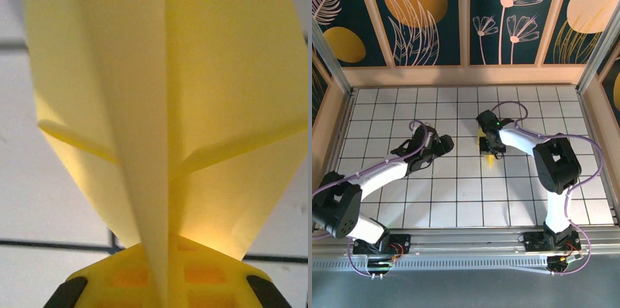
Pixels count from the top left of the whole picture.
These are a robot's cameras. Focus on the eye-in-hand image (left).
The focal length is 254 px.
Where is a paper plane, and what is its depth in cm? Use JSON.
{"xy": [210, 96], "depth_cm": 10.8}
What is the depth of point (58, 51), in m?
0.111
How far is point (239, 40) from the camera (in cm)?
10.4
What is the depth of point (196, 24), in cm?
10.2
